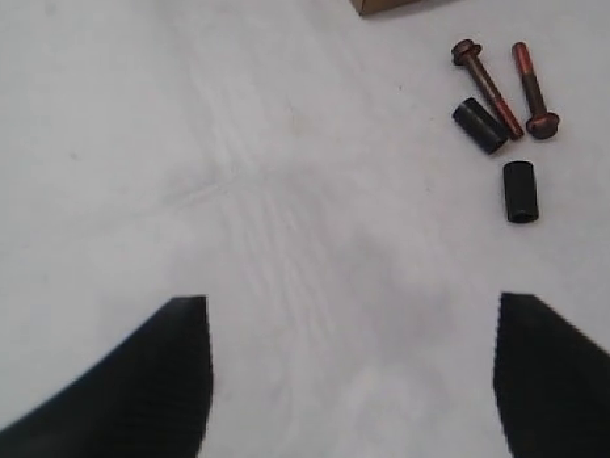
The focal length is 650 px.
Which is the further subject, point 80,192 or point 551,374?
point 80,192

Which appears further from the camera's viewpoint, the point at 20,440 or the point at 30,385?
the point at 30,385

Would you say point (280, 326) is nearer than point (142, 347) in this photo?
No

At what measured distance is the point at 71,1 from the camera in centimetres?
41.0

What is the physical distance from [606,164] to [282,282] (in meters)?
0.211

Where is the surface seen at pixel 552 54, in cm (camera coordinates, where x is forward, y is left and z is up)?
(41.7, -16.5, 11.6)

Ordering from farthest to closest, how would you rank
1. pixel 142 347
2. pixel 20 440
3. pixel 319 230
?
1. pixel 319 230
2. pixel 142 347
3. pixel 20 440

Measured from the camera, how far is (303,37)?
1.344 feet

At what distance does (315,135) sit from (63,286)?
157 mm

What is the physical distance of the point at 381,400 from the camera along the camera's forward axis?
32.3cm

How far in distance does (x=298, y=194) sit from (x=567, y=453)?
283mm

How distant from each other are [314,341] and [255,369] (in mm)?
32

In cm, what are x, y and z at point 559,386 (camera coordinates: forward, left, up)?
(9.0, -3.5, -2.2)

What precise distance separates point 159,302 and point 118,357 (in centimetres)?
24.5

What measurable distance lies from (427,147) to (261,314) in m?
0.140

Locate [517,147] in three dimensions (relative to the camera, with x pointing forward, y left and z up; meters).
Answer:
(0.387, -0.130, 0.049)

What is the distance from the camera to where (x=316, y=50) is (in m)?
0.406

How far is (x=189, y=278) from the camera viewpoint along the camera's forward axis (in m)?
0.342

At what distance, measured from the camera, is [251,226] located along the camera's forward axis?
1.167 ft

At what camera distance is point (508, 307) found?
0.363 feet

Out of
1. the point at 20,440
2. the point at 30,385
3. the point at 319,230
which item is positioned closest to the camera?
the point at 20,440

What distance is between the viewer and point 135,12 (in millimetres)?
409

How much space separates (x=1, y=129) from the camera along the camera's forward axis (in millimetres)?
372
